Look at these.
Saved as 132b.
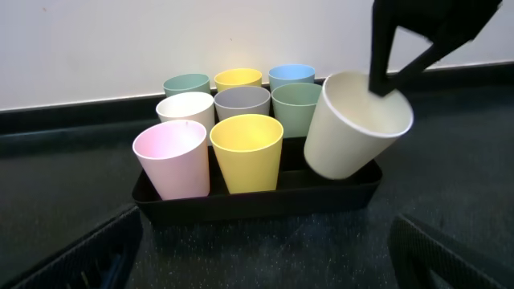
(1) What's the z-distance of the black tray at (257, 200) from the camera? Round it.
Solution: 26 centimeters from the camera.
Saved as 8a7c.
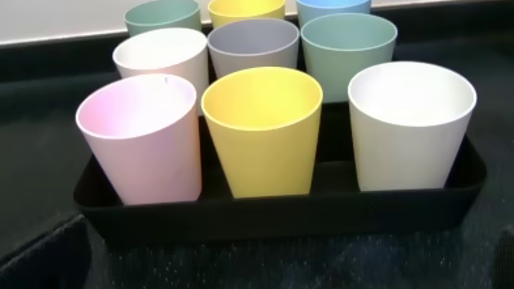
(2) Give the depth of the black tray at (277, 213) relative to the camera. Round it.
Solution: It's roughly 27 centimeters from the lens.
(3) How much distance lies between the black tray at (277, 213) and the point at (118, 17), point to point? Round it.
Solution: Roughly 32 centimeters in a straight line.
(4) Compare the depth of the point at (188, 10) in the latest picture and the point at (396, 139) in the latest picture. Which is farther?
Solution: The point at (188, 10) in the latest picture is more distant.
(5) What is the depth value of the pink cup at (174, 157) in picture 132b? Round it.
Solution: The pink cup at (174, 157) in picture 132b sits about 25 centimeters away.
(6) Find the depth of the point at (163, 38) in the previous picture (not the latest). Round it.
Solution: 43 centimeters from the camera.
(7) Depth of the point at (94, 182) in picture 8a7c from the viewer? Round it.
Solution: Its depth is about 30 centimeters.
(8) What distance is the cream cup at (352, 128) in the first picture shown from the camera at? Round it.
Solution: Depth: 18 centimeters.
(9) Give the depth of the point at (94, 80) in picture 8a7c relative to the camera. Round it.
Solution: 48 centimeters, roughly.
